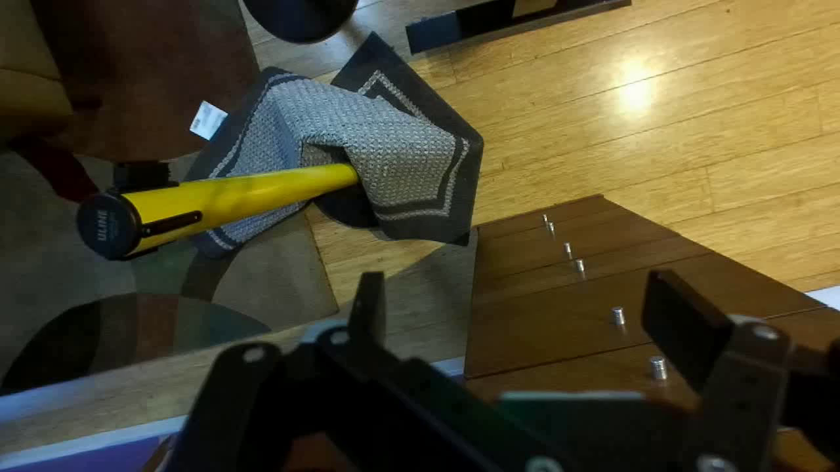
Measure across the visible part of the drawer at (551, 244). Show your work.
Real size ~ 33.7 cm
Opposite edges: (476, 263), (651, 221)
Size in the image = sqrt((651 - 476)**2 + (263 - 221)**2) = 180 px
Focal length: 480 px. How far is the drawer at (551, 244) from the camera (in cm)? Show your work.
Distance from the camera = focal length * real size / size in the image = 480 * 33.7 / 180 = 89.9 cm
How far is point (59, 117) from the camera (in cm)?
133.5
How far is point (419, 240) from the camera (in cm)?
145.8
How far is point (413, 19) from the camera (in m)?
1.319
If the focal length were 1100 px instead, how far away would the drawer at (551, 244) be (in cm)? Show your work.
Distance from the camera = focal length * real size / size in the image = 1100 * 33.7 / 180 = 205.9 cm
